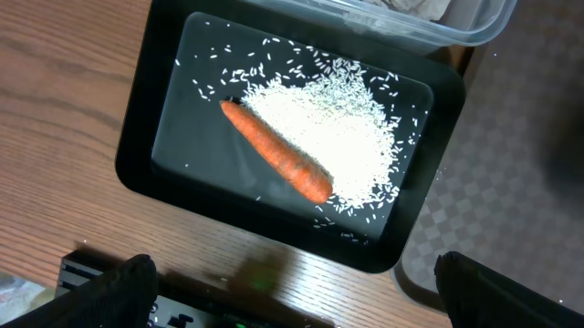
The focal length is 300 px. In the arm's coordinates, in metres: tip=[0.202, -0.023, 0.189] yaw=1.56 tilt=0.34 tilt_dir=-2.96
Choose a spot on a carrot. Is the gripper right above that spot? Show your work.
Carrot: pixel (297, 169)
Spot straight below the gripper: (306, 179)
Error right in the picture ≈ -0.009 m
Error up in the picture ≈ 0.010 m
Picture right, in the arm's axes = (cos(yaw), sin(yaw)) = (cos(1.56), sin(1.56)) = (0.011, 1.000)
Picture up, in the arm's axes = (-sin(yaw), cos(yaw)) = (-1.000, 0.011)
Move = error right * picture right + error up * picture up = -0.009 * (0.011, 1.000) + 0.010 * (-1.000, 0.011) = (-0.010, -0.009) m
Target = tip + move = (0.202, -0.023) + (-0.010, -0.009) = (0.192, -0.032) m
Distance to move = sqrt((-0.010)^2 + (-0.009)^2) = 0.013 m
Lined up (within 0.02 m)? 0.013 < 0.02, so yes
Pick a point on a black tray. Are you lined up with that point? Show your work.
Black tray: pixel (203, 187)
Spot straight below the gripper: (306, 179)
Error right in the picture ≈ -0.106 m
Error up in the picture ≈ -0.015 m
Picture right, in the arm's axes = (cos(yaw), sin(yaw)) = (cos(1.56), sin(1.56)) = (0.011, 1.000)
Picture up, in the arm's axes = (-sin(yaw), cos(yaw)) = (-1.000, 0.011)
Move = error right * picture right + error up * picture up = -0.106 * (0.011, 1.000) + (-0.015) * (-1.000, 0.011) = (0.014, -0.106) m
Target = tip + move = (0.202, -0.023) + (0.014, -0.106) = (0.216, -0.129) m
Distance to move = sqrt(0.014^2 + (-0.106)^2) = 0.107 m
Lined up (within 0.02 m)? 0.107 >= 0.02, so no
